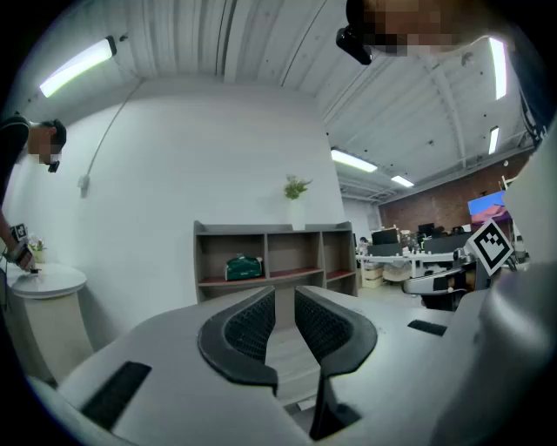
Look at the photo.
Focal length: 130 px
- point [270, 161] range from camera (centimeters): 83.2
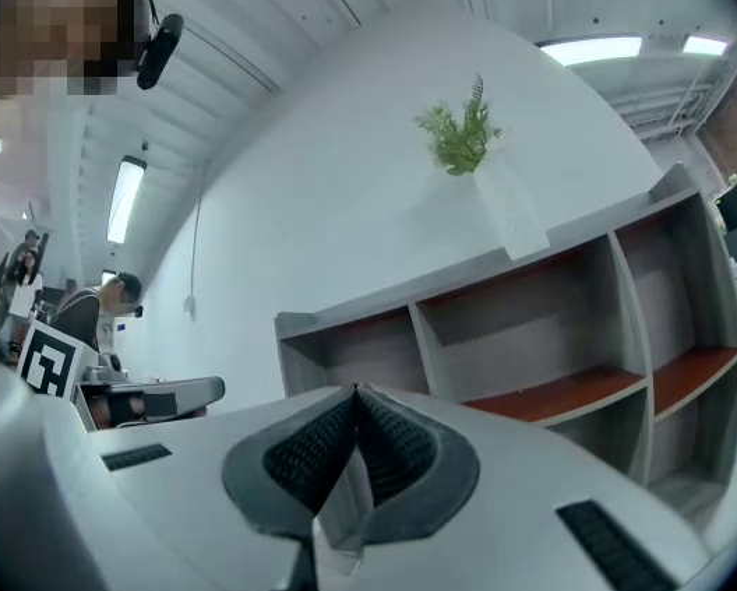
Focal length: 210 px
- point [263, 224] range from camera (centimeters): 75.0
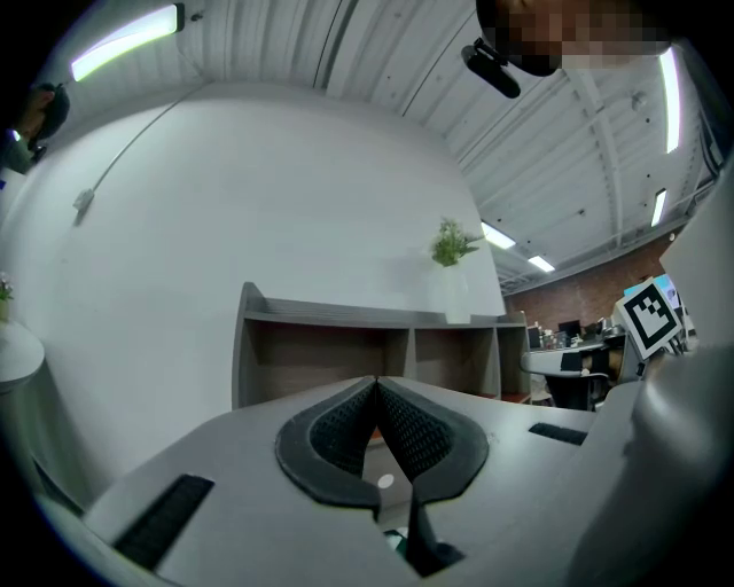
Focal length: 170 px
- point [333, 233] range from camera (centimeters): 48.8
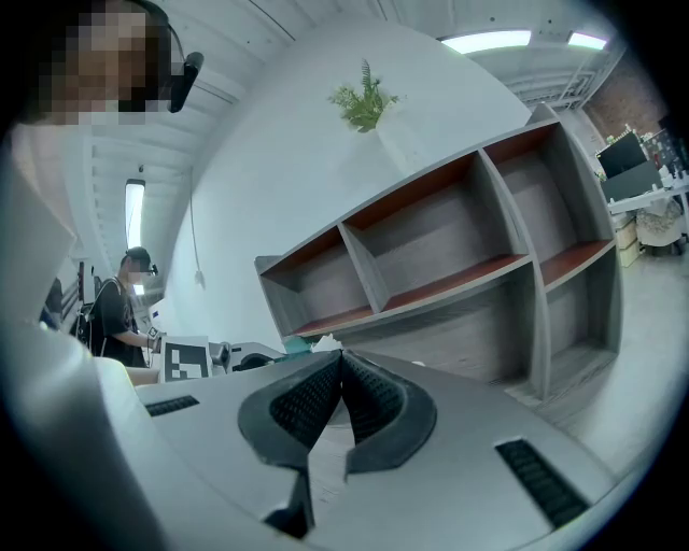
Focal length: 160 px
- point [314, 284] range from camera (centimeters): 53.9
